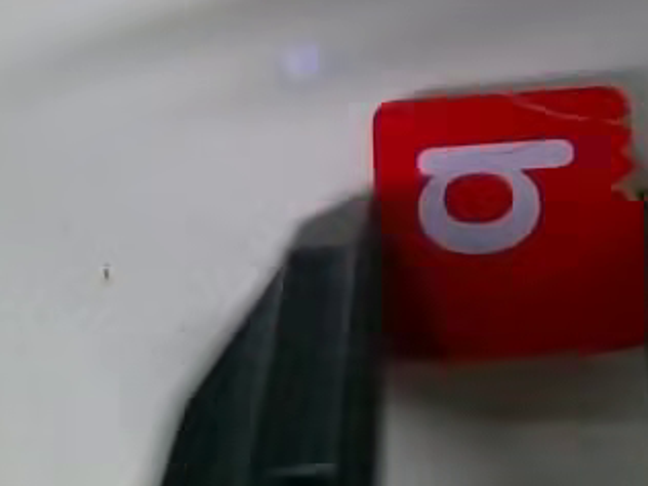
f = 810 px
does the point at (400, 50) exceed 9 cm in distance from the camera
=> Yep.
